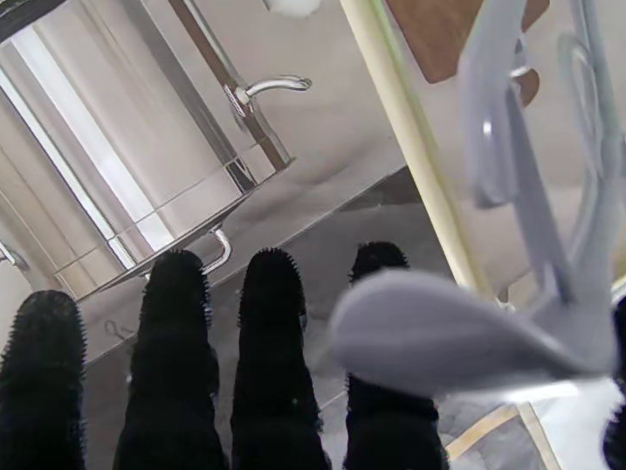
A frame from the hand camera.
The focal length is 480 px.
Question: What is the depth value of the spot at <574, 430>? (Unit: inches) Use a full sentence.
Answer: As far as I can tell, the spot at <574, 430> is 23.2in from the camera.

Question: The spot at <168, 7> — depth? (Unit: inches) Use a full sentence.
Answer: The distance between the lens and the spot at <168, 7> is 16.1in.

Question: camera to the spot at <227, 156> distance pls
(Unit: inches) Use a full sentence.
Answer: Relative to the camera, the spot at <227, 156> sits at a depth of 17.5in.

Question: Give the depth of the spot at <221, 210> relative to the camera. (Unit: inches) Use a full sentence.
Answer: The range from the camera to the spot at <221, 210> is 17.8in.

Question: What's the depth of the spot at <189, 191> in this frame? (Unit: inches) Use a full sentence.
Answer: The spot at <189, 191> has a depth from the camera of 17.5in.

Question: How much distance separates the camera from the spot at <313, 309>? (Unit: inches) Use a full sentence.
Answer: The camera's distance to the spot at <313, 309> comes out to 19.2in.

Question: Checking: how far is the spot at <193, 189> from my camera right now? (Unit: inches) Use a full sentence.
Answer: Looking through the camera, the spot at <193, 189> is about 17.5in away.

